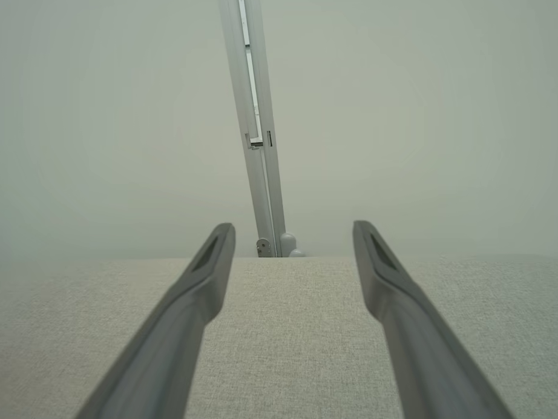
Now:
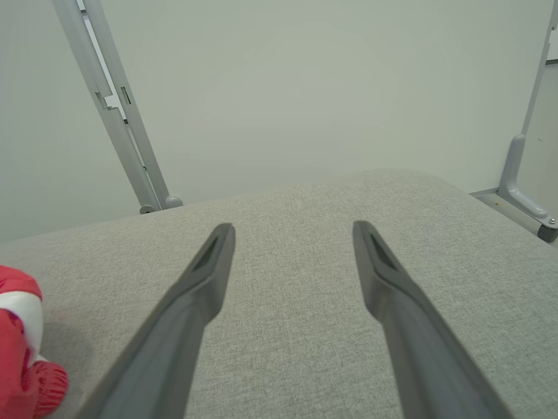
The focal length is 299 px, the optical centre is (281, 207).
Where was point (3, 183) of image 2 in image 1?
[152, 198]
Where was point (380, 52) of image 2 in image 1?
[543, 118]
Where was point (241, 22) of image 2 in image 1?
[393, 79]
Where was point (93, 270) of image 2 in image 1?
[246, 319]
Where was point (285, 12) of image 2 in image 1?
[441, 71]
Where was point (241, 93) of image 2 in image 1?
[378, 146]
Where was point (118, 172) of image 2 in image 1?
[247, 205]
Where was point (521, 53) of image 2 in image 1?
out of view
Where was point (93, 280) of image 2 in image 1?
[248, 331]
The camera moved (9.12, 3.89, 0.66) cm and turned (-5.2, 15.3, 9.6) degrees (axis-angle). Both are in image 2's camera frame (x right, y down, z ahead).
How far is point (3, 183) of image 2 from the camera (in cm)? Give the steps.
In image 1: (152, 198)
Lens distortion: too large to triangulate
Depth ≈ 63.8 cm
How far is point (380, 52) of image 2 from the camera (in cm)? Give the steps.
In image 1: (543, 118)
Lens distortion: too large to triangulate
Depth ≈ 64.5 cm
